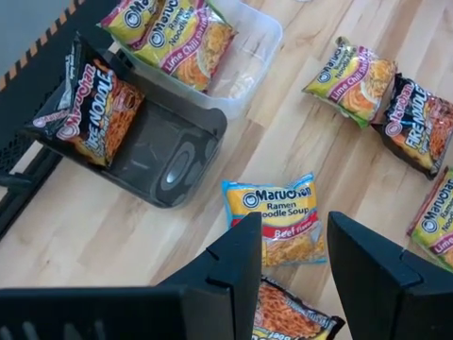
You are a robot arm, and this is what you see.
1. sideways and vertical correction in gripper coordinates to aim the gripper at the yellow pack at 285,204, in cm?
It's 1.4 centimeters right and 11.7 centimeters down in the gripper's frame.
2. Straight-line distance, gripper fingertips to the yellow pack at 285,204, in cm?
That's about 28.6 centimeters.
